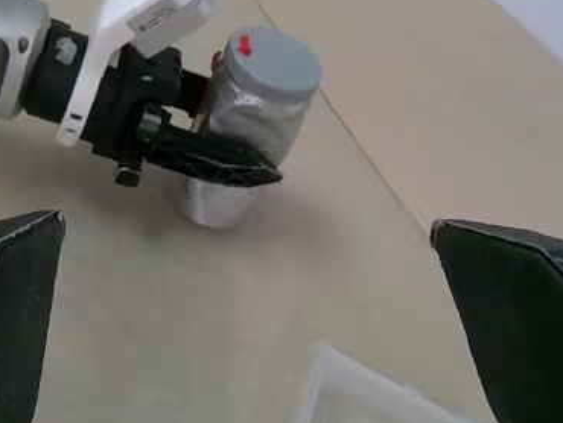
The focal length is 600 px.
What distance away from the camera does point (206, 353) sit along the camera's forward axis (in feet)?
0.973

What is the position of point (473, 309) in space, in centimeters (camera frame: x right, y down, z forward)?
(2.9, 1.5, 9.6)

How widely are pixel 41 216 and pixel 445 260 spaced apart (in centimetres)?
6.7

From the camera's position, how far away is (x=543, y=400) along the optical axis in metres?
0.080

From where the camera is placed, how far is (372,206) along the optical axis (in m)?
0.432

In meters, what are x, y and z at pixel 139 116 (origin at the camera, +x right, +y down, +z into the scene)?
(-0.070, -0.046, 0.285)

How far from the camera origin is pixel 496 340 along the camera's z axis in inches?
3.53

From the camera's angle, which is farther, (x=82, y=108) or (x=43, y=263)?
(x=82, y=108)

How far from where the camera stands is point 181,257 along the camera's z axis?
1.082ft

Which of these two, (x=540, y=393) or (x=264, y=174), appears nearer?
(x=540, y=393)

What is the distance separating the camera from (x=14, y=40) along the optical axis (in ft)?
0.837

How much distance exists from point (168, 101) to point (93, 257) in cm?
9.1

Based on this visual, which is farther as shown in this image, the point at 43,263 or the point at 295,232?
the point at 295,232

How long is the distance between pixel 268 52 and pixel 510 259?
0.233 m

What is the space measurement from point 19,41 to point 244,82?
0.351 ft

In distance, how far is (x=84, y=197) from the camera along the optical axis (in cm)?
32.8

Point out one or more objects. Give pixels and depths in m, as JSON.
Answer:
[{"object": "jar", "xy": [248, 124], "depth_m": 0.303}]

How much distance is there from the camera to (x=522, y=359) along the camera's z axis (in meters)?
0.084
